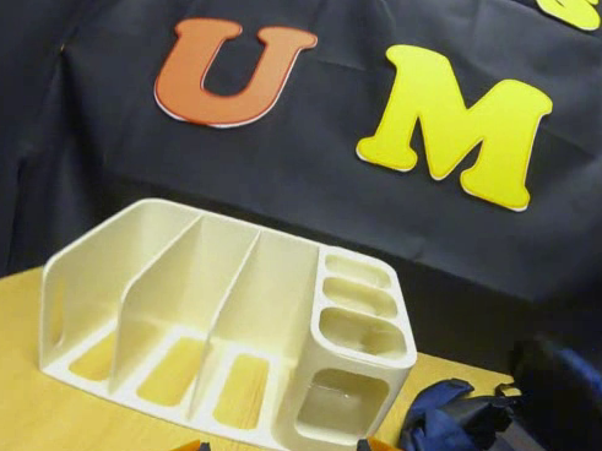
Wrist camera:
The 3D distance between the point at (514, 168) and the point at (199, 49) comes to 69 centimetres.
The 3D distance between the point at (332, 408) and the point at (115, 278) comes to 32 centimetres.
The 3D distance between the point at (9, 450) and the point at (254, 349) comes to 34 centimetres.
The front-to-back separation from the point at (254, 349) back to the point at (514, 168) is 18 centimetres.
